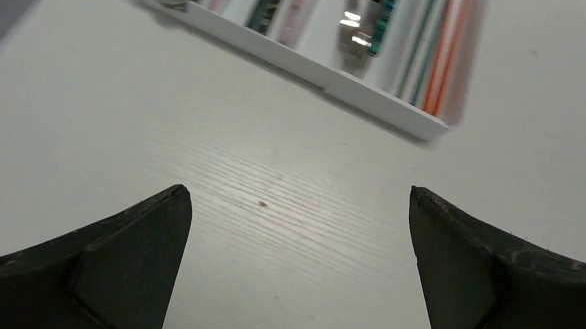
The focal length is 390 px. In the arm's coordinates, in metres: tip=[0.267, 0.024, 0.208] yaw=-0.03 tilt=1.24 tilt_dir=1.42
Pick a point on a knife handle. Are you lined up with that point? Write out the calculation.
Knife handle: pixel (290, 32)
Where the gripper would land if lowered vertically: (231, 245)
Error right in the picture ≈ 0.043 m
Error up in the picture ≈ 0.211 m
Picture right, in the arm's axes = (cos(yaw), sin(yaw)) = (cos(-0.03), sin(-0.03)) = (1.000, -0.030)
Picture up, in the arm's axes = (-sin(yaw), cos(yaw)) = (0.030, 1.000)
Move = error right · picture right + error up · picture up = 0.043 · (1.000, -0.030) + 0.211 · (0.030, 1.000) = (0.049, 0.210) m
New position = tip + move = (0.267, 0.024) + (0.049, 0.210) = (0.316, 0.234) m
Distance to move = √(0.049² + 0.210²) = 0.216 m
Lined up (within 0.02 m)? 0.216 ≥ 0.02, so no
